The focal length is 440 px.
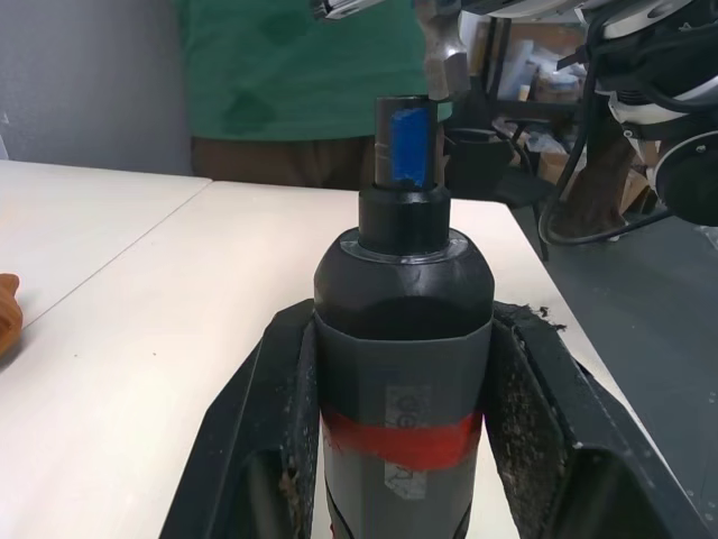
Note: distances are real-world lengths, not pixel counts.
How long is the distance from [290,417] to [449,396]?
29 millimetres

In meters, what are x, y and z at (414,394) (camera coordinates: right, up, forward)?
(0.009, -0.021, 0.074)

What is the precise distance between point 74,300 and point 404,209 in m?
0.343

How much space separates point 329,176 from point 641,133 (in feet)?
1.400

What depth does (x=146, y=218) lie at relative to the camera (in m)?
0.478

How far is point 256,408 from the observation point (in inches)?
2.49

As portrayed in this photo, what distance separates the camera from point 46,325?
0.304 m

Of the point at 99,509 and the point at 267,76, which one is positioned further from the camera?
the point at 267,76

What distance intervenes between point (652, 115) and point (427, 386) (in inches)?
10.36

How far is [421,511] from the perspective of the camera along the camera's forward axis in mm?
84

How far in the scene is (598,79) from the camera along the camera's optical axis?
27.1cm

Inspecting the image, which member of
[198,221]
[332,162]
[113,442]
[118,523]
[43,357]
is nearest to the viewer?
[118,523]

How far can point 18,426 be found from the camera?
0.747 feet

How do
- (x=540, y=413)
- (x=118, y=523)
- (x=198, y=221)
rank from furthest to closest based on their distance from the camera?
1. (x=198, y=221)
2. (x=118, y=523)
3. (x=540, y=413)

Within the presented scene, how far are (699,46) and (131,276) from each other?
41.1 centimetres

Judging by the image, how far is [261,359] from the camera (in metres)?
0.072

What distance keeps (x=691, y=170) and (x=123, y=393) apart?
35.6 cm

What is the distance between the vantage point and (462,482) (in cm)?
8.8

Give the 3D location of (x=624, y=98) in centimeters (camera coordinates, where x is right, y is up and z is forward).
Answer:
(15.7, 10.3, 26.0)

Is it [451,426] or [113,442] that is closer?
[451,426]

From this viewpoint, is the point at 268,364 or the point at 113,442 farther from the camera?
the point at 113,442

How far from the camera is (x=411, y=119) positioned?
0.071 metres

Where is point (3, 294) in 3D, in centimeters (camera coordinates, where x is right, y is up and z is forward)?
(-21.2, -1.4, 26.1)
